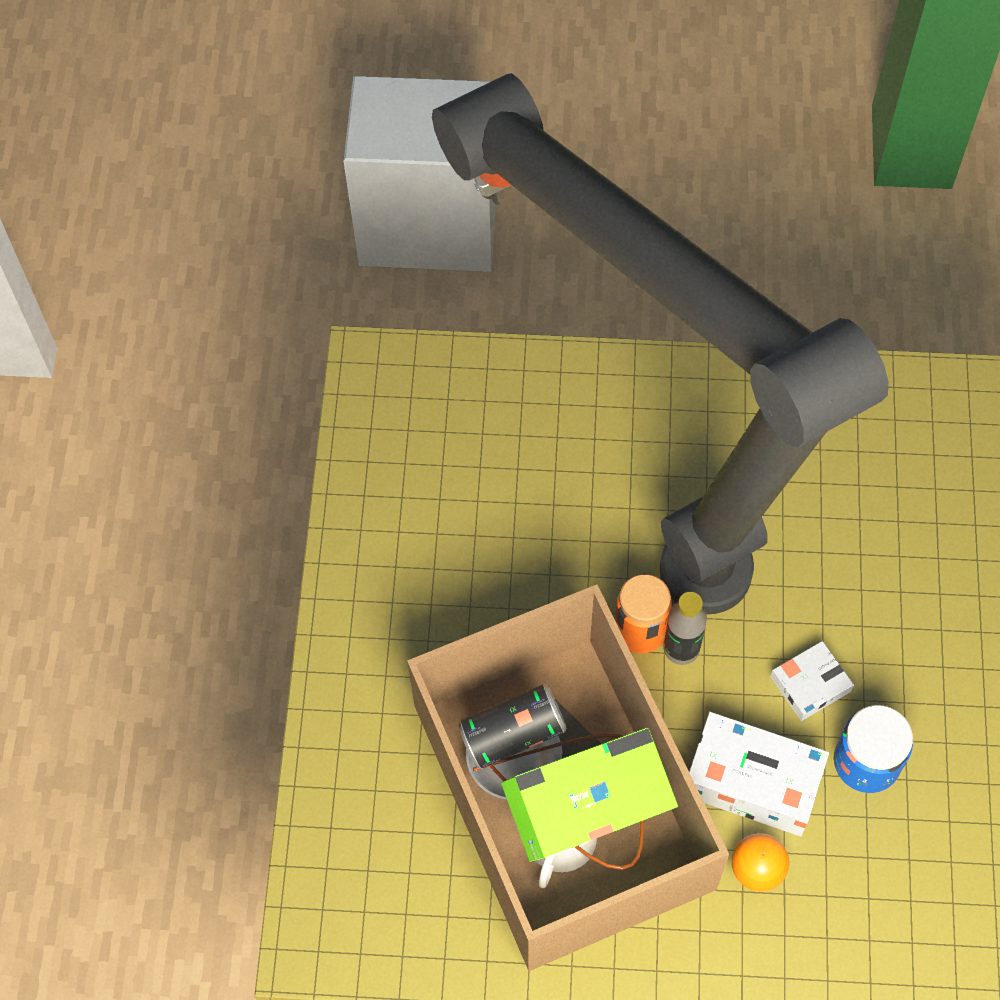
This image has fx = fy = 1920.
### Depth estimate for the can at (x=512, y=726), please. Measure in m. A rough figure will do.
2.4 m

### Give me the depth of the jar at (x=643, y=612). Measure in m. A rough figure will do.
2.5 m

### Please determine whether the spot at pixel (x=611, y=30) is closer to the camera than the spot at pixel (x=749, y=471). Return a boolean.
false

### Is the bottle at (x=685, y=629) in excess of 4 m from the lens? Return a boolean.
false

